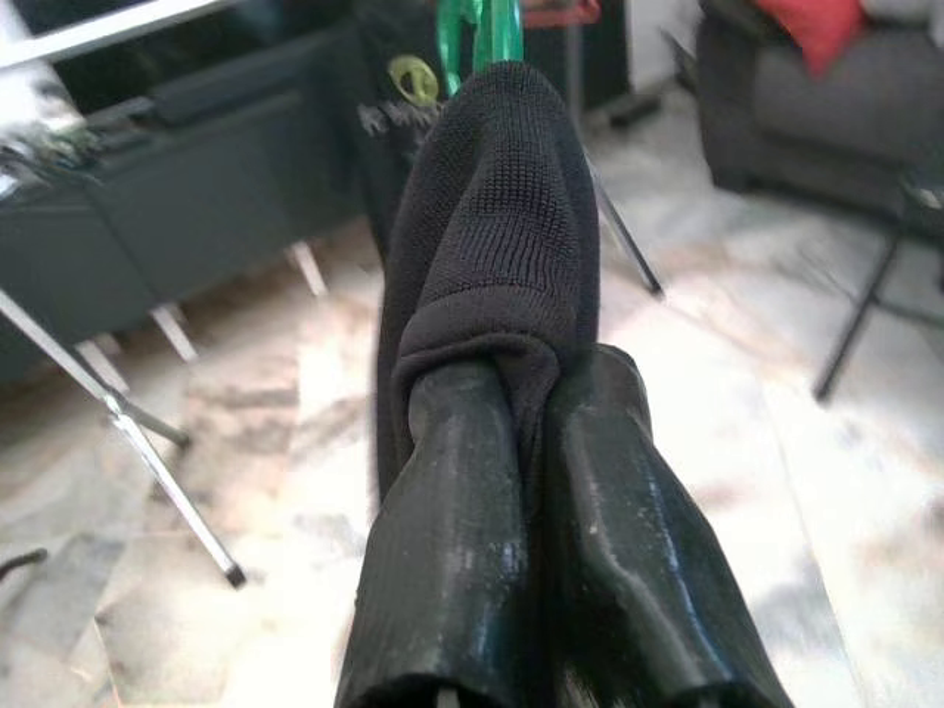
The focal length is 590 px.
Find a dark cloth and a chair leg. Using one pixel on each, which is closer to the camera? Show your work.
Dark cloth: pixel (493, 264), depth ≈ 8.6 cm
Chair leg: pixel (870, 294), depth ≈ 93.3 cm
Comparison: 8.6 < 93.3
Answer: dark cloth
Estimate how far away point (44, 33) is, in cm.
120.8
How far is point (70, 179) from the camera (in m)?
1.138
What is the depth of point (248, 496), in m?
1.122
